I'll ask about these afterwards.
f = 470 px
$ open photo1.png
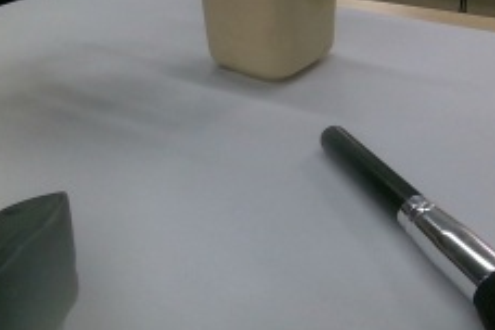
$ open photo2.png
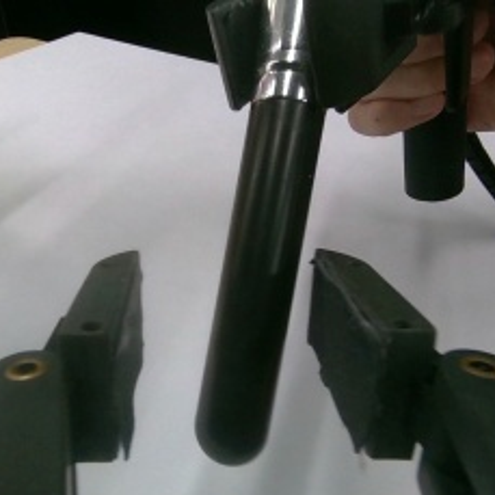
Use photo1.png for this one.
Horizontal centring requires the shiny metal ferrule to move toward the left.
